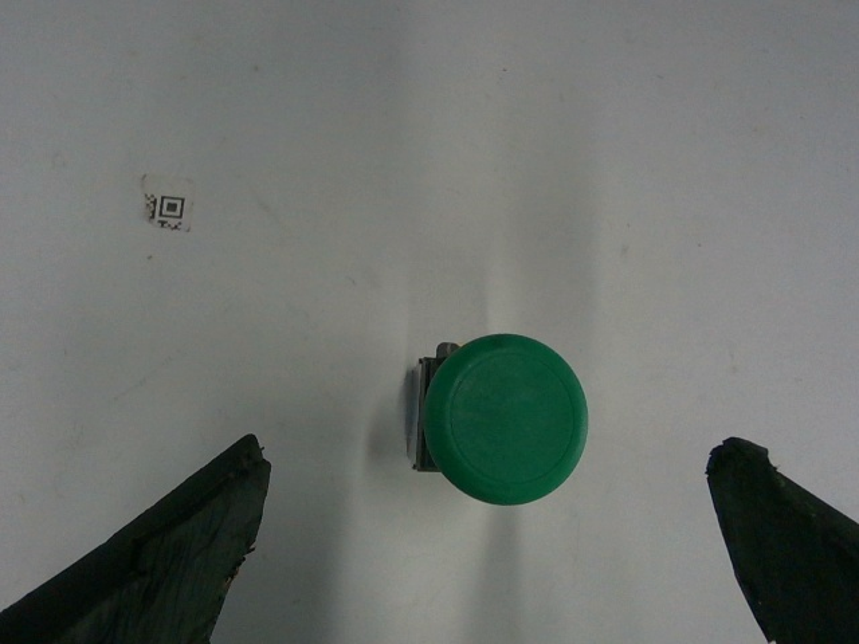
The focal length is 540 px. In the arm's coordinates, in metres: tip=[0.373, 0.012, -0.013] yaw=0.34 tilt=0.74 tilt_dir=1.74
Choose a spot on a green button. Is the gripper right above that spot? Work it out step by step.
Green button: at (506, 420)
Where the gripper would land: (470, 452)
Offset right in the picture ≈ 0.009 m
Offset up in the picture ≈ 0.006 m
Picture right, in the arm's axes = (cos(yaw), sin(yaw)) = (cos(0.34), sin(0.34)) = (0.943, 0.333)
Picture up, in the arm's axes = (-sin(yaw), cos(yaw)) = (-0.333, 0.943)
Move = offset right × picture right + offset up × picture up = 0.009 × (0.943, 0.333) + 0.006 × (-0.333, 0.943) = (0.006, 0.009) m
New position = tip + move = (0.373, 0.012) + (0.006, 0.009) = (0.379, 0.021) m
Length of the move = √(0.006² + 0.009²) = 0.011 m
Lined up (within 0.02 m)? 0.011 < 0.02, so yes
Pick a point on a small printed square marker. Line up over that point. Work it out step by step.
Small printed square marker: at (169, 207)
Where the gripper would land: (470, 452)
Offset right in the picture ≈ -0.092 m
Offset up in the picture ≈ 0.080 m
Picture right, in the arm's axes = (cos(yaw), sin(yaw)) = (cos(0.34), sin(0.34)) = (0.943, 0.333)
Picture up, in the arm's axes = (-sin(yaw), cos(yaw)) = (-0.333, 0.943)
Move = offset right × picture right + offset up × picture up = -0.092 × (0.943, 0.333) + 0.080 × (-0.333, 0.943) = (-0.113, 0.045) m
New position = tip + move = (0.373, 0.012) + (-0.113, 0.045) = (0.260, 0.057) m
Length of the move = √((-0.113)² + 0.045²) = 0.122 m
Lined up before moving (within 0.02 m)? 0.122 ≥ 0.02, so no
